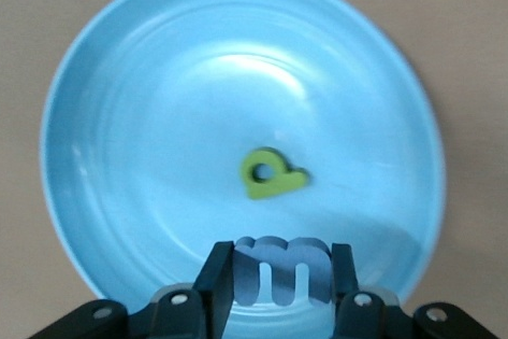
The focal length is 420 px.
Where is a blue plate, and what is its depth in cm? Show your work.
Pixel: (212, 65)
Edges: (40, 143), (436, 127)
Apparent size = √((436 − 40)² + (143 − 127)²) = 396 px
Actual size ≈ 18.9 cm
Distance = focal length × actual size / apparent size = 420 × 18.9 / 396 = 20.0 cm
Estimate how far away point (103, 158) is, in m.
0.217
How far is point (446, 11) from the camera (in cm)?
19.0
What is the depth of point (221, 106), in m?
0.205
